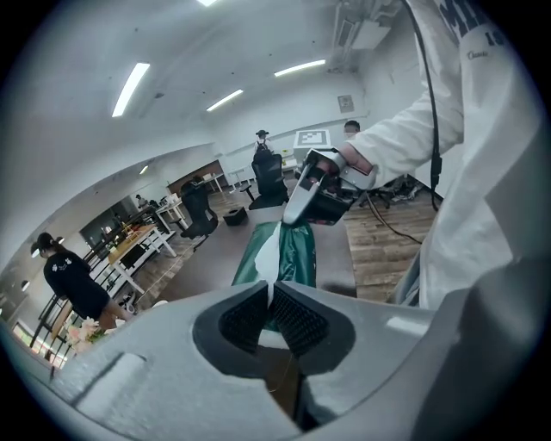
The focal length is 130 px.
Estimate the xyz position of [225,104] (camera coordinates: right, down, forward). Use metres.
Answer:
(-1.665, -4.067, 3.608)

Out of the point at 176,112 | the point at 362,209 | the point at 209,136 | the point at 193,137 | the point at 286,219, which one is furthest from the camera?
the point at 209,136

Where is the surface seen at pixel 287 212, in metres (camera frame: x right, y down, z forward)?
(0.022, -0.009, 0.199)

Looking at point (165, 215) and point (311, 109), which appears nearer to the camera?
point (311, 109)

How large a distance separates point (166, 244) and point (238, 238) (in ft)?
7.185

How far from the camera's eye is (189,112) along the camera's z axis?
10.428ft

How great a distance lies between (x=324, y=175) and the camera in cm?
19.6

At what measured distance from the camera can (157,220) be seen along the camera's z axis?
3.018 metres

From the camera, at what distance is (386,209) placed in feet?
4.973

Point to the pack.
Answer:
(297,254)

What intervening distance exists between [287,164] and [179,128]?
159.49 inches

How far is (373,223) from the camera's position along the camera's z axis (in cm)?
142.0

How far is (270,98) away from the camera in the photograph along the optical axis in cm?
326.9

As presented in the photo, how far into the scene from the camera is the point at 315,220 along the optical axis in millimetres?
232

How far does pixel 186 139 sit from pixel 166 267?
402.1 centimetres

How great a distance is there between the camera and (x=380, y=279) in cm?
88.1

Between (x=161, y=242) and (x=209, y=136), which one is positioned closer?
(x=161, y=242)

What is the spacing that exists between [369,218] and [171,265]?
10.649ft
